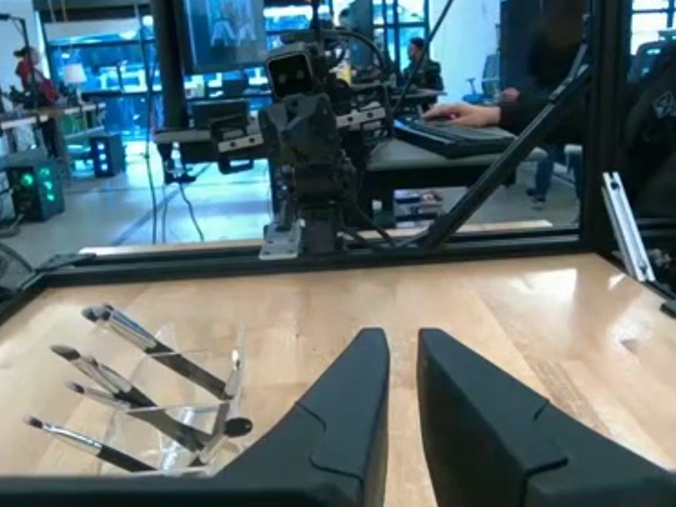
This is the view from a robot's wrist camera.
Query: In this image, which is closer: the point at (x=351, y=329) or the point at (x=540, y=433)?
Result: In the depth comparison of the point at (x=351, y=329) and the point at (x=540, y=433), the closer one is the point at (x=540, y=433).
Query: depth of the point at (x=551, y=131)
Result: Looking through the camera, the point at (x=551, y=131) is about 73.6cm away.
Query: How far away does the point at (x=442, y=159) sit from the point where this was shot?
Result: In this image, the depth of the point at (x=442, y=159) is roughly 117.9cm.
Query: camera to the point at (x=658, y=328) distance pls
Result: The photo places the point at (x=658, y=328) at a depth of 55.4cm.
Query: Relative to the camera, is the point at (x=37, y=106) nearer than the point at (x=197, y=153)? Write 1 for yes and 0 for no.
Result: 0
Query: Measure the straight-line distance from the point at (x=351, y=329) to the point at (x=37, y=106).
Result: From the point at (x=351, y=329) to the point at (x=37, y=106) it is 496.9cm.
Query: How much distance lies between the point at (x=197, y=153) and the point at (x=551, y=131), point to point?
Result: The distance of the point at (x=197, y=153) from the point at (x=551, y=131) is about 73.3cm.
